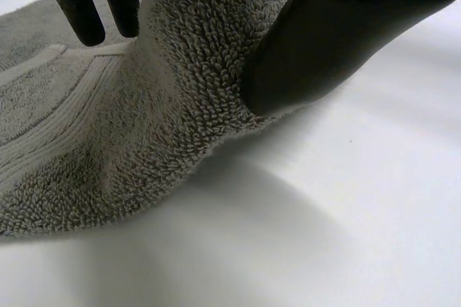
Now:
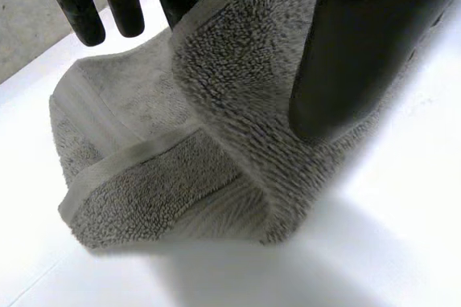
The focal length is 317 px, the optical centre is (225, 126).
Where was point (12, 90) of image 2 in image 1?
out of view
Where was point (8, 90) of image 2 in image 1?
out of view
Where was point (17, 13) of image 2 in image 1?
out of view
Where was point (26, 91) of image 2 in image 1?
out of view
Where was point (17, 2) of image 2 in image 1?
out of view
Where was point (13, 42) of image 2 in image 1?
out of view
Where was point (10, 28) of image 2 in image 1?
out of view
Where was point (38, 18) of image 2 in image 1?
out of view
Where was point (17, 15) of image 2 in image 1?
out of view
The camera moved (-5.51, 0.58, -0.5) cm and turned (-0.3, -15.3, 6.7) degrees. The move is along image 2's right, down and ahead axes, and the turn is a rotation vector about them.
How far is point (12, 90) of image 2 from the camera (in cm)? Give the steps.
Same point in image 1: out of view, so can't triangulate
Estimated depth ≈ 57.0 cm
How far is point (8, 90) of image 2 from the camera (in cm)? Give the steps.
Same point in image 1: out of view, so can't triangulate
Estimated depth ≈ 57.6 cm
